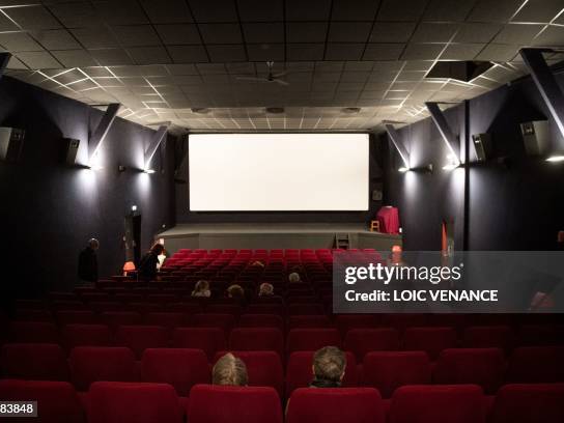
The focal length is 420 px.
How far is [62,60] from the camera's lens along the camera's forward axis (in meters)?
6.45

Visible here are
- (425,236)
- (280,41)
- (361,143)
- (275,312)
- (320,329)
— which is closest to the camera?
(320,329)

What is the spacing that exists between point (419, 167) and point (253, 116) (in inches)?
210

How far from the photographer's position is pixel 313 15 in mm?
5022

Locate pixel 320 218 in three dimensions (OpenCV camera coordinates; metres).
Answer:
(1.66, 0.29, 17.84)

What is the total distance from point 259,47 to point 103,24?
2092 millimetres

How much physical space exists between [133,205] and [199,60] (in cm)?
712

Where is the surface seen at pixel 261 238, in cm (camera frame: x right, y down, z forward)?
(-74, 100, 1508)

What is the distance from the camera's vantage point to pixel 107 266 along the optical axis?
35.6 feet

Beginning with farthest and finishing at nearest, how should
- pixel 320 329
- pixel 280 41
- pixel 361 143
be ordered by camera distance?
pixel 361 143, pixel 280 41, pixel 320 329

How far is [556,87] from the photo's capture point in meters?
6.11

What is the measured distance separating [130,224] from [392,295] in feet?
28.0

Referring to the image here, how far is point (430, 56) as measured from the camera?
21.5 ft

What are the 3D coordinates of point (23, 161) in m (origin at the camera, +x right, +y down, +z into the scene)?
(-4.59, -0.89, 7.31)

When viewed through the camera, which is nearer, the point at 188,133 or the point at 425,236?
the point at 425,236

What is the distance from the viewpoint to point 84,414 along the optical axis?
2096 mm

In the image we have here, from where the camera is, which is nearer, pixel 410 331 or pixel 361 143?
pixel 410 331

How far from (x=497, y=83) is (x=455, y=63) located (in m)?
0.90

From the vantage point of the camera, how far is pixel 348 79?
818 cm

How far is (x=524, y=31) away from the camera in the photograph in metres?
5.47

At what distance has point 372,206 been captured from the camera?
17575mm

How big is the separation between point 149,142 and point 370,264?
9033 mm

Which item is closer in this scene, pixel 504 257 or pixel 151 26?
pixel 151 26
